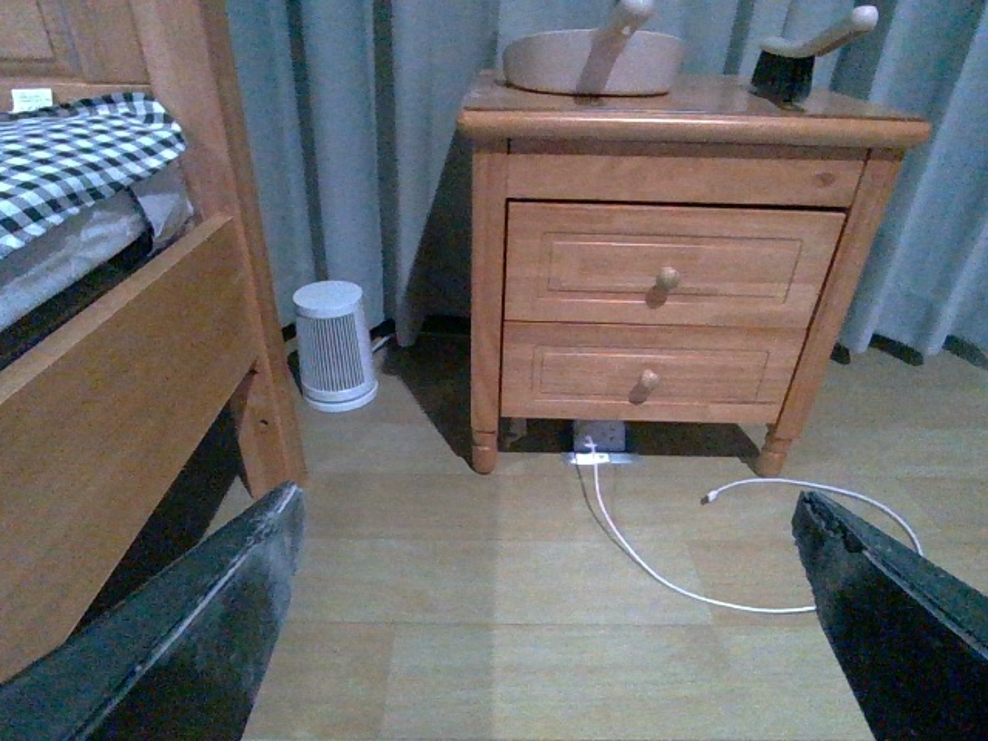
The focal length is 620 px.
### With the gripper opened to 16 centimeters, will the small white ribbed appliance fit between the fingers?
Yes.

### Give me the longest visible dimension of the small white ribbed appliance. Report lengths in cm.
It measures roughly 20.9 centimeters.

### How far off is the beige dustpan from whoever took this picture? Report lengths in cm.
About 66.9 centimeters from the camera.

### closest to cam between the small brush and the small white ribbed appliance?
Going with the small brush.

